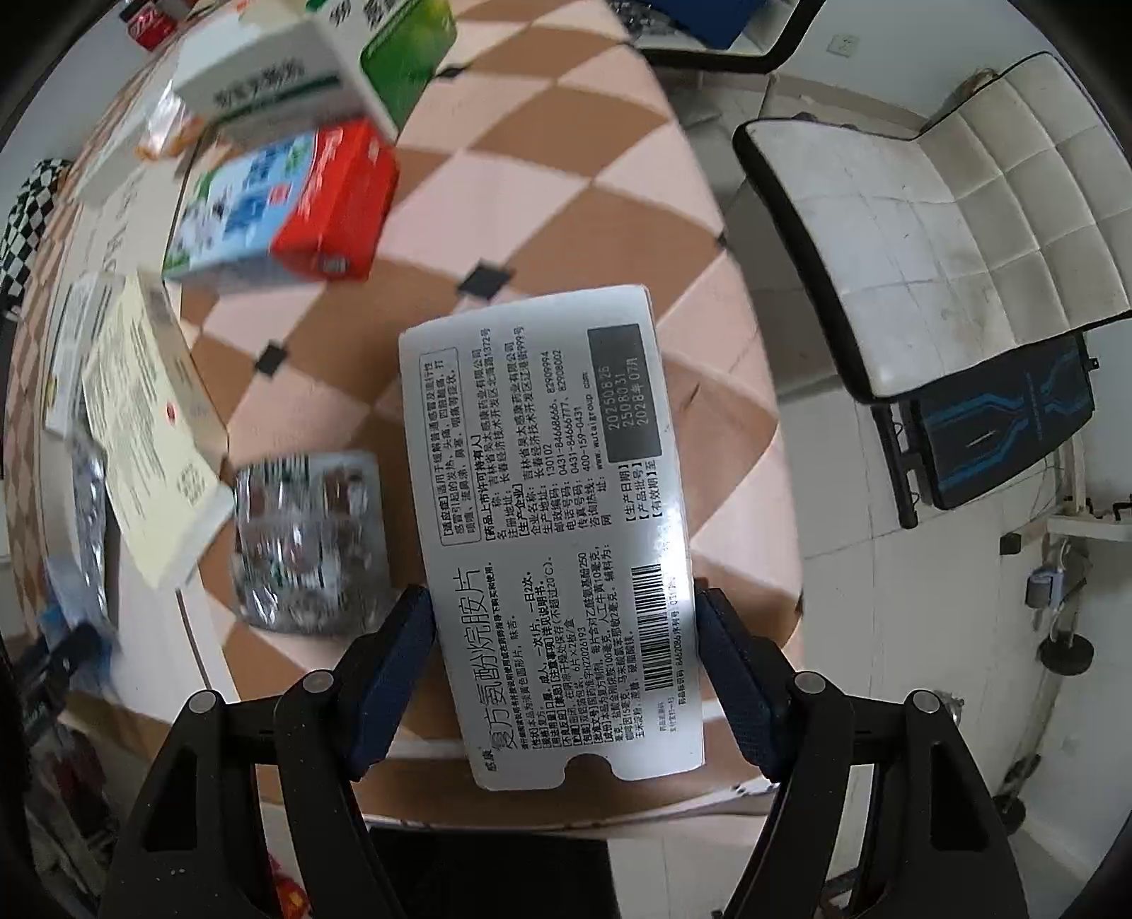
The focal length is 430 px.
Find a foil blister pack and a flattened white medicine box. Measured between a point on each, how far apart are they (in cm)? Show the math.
Foil blister pack: at (308, 541), depth ≈ 11.3 cm
Flattened white medicine box: at (552, 524), depth ≈ 10.6 cm
Gap in the image plane ≈ 7.4 cm
Depth gap = 11.3 − 10.6 = 0.7 cm
Total distance = √(gap in the image plane² + depth gap²) = √(7.4² + 0.7²) = 7.4 cm
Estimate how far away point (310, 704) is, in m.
0.06
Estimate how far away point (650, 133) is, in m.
0.11
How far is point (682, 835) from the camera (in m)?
0.12
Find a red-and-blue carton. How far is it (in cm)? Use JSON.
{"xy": [284, 213], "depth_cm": 9.0}
